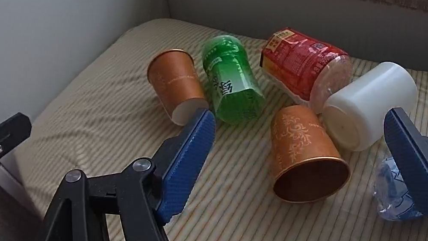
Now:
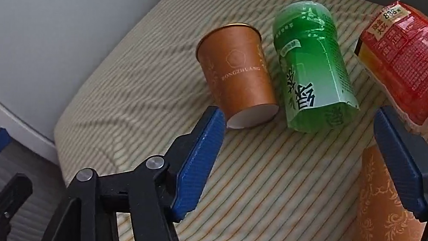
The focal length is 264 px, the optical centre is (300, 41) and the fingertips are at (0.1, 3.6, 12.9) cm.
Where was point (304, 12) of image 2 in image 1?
[224, 40]
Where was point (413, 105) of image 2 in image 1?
[299, 86]
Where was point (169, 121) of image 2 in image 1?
[123, 129]
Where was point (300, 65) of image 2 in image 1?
[222, 71]
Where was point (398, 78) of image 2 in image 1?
[288, 72]
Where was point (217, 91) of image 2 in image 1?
[165, 92]
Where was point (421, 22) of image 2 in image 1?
[301, 37]
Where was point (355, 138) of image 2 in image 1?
[267, 125]
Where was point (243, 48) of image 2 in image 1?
[181, 63]
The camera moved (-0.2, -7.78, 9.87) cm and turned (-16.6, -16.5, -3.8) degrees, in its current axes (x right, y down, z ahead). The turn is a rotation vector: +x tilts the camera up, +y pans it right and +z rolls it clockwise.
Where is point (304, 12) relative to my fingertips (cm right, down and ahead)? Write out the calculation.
Same point in image 1: (224, 40)
Lens distortion: small
With the camera's turn undone = (224, 40) rotated by (16.6, 16.5, 3.8) degrees = (304, -40)
Shift in y = -40 − 12 = -52 px
Pixels from centre = -40 − 41 = -81 px
Depth = (focal length × move down − pixels from centre × move ahead) / shift = (264 × (-7.78) − (-81) × 9.87) / (-52) = (-2053.92 − (-799.47)) / (-52) = -1254.45 / (-52) = 24.1 cm
Right of the camera = (x − centre x) × depth / focal length = (304 − 300) × 24.1 / 264 = 0.4 cm
Down from the camera = (y − centre y) × depth / focal length = (12 − 41) × 24.1 / 264 = -2.6 cm
Offset = (right, down, depth) − fingertips = (0.4, -2.6, 24.1) − (0.1, 3.6, 12.9) = (0.3, -6.2, 11.2) cm
Between the fingers? no
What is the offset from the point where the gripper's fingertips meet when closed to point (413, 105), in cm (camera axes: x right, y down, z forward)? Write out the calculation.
Same point in image 1: (299, 86)
Lens distortion: large, but it has little effect on this depth
With the camera's turn undone = (299, 86) rotated by (16.6, 16.5, 3.8) degrees = (377, 11)
Shift in y = 11 − 105 = -94 px
Pixels from centre = 11 − 41 = -30 px
Depth = (focal length × move down − pixels from centre × move ahead) / shift = (264 × (-7.78) − (-30) × 9.87) / (-94) = (-2053.92 − (-296.1)) / (-94) = -1757.82 / (-94) = 18.7 cm
Right of the camera ≈ 8.7 cm
Down from the camera ≈ 5.0 cm
Offset = (right, down, depth) − fingertips = (8.7, 5.0, 18.7) − (0.1, 3.6, 12.9) = (8.6, 1.4, 5.8) cm
Between the fingers? no
